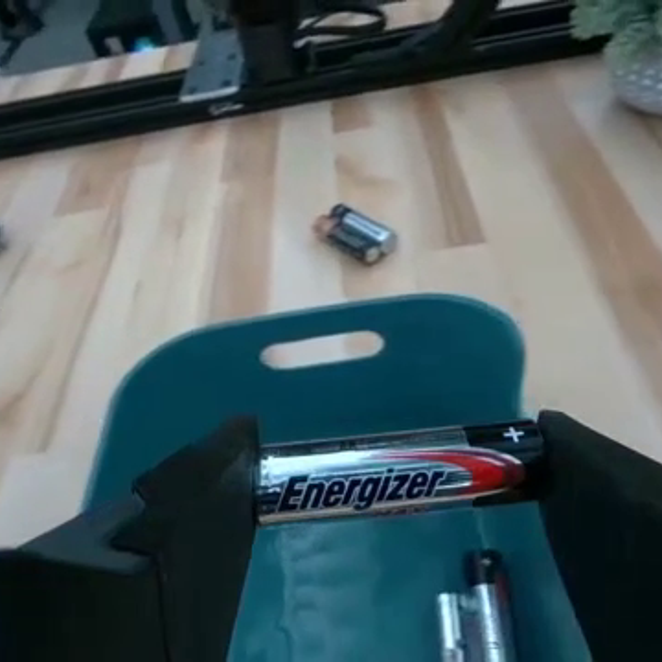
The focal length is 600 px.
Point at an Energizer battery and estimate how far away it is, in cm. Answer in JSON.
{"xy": [420, 469], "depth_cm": 9.6}
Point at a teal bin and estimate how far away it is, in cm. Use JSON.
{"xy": [346, 578], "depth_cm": 23.1}
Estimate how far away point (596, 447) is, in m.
0.086
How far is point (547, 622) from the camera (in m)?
0.188
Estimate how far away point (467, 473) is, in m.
0.096
